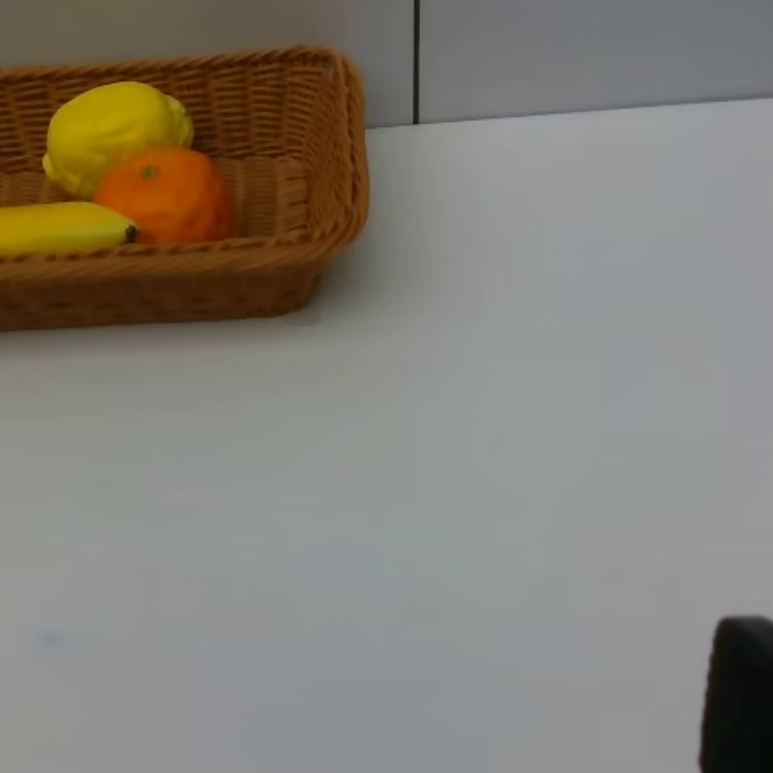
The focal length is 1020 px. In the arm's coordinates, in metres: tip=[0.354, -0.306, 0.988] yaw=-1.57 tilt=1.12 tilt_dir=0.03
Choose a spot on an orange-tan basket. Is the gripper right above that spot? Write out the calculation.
Orange-tan basket: pixel (106, 289)
Where the gripper would land: below the image
Offset right in the image ~ -0.104 m
Offset up in the image ~ 0.344 m
Image right, in the arm's axes = (cos(yaw), sin(yaw)) = (cos(-1.57), sin(-1.57)) = (0.001, -1.000)
Image up, in the arm's axes = (-sin(yaw), cos(yaw)) = (1.000, 0.001)
Move = offset right * image right + offset up * image up = -0.104 * (0.001, -1.000) + 0.344 * (1.000, 0.001) = (0.344, 0.104) m
Goal = tip + move = (0.354, -0.306) + (0.344, 0.104) = (0.698, -0.202) m
Distance to move = sqrt(0.344**2 + 0.104**2) = 0.359 m
Lined up (within 0.02 m)? 0.359 >= 0.02, so no
